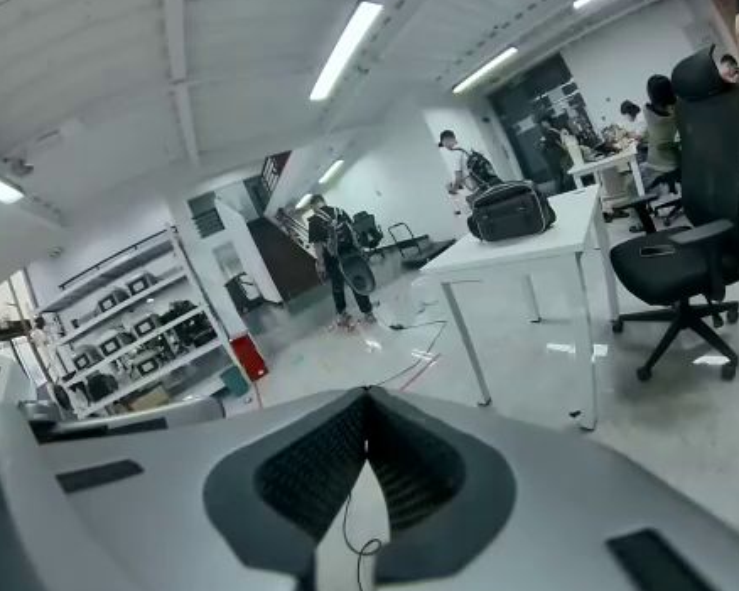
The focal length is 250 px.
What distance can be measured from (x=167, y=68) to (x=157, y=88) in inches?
7.07

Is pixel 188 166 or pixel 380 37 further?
pixel 188 166

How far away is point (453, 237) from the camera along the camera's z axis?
4.304 meters

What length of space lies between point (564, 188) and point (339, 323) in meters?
3.733

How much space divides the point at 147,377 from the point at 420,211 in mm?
4808

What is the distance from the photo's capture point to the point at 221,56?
141.0 cm

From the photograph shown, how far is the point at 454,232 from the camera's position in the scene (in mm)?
4214

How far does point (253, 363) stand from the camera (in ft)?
9.039

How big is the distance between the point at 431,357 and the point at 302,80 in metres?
3.162

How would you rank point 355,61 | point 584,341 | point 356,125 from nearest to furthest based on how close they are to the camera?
point 584,341, point 355,61, point 356,125

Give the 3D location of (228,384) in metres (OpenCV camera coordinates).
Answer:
(-1.487, 0.971, 2.482)

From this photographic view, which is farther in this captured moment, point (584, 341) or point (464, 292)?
point (464, 292)

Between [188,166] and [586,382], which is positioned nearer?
[586,382]

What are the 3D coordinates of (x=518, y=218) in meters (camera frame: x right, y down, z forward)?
(0.495, -0.244, 0.741)

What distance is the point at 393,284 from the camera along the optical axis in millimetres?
3966

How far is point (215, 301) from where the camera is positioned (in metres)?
2.990

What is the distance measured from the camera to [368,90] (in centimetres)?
304.4

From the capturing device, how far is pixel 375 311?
323.6cm

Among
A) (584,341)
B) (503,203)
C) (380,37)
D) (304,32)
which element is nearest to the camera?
(584,341)

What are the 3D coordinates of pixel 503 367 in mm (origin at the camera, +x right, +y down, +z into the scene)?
(761, 423, 1352)

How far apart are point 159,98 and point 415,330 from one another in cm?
319.4

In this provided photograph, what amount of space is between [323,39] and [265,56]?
1.927 feet

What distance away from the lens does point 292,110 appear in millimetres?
2802
